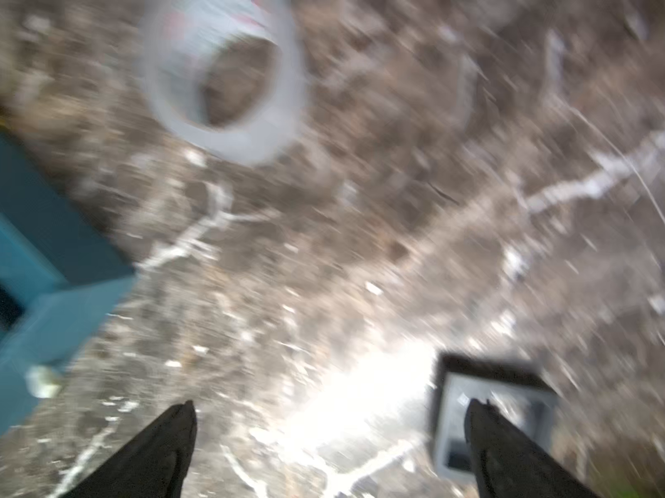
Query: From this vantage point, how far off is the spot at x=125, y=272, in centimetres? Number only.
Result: 22
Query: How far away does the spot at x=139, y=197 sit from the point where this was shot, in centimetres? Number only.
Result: 23
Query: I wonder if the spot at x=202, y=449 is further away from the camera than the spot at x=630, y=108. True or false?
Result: true
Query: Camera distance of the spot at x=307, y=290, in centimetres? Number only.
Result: 22
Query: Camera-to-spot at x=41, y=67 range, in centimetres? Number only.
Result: 23
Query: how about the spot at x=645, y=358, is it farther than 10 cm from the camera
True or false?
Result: true
